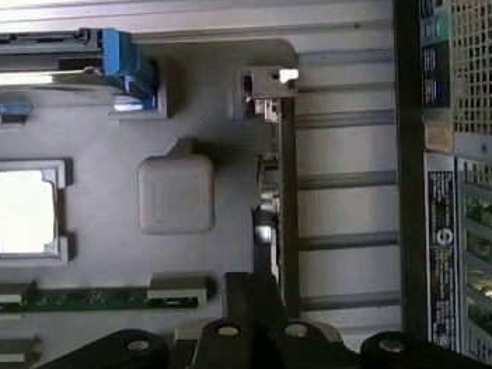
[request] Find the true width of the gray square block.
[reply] ~2.8 cm
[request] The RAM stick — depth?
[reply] ~33.9 cm
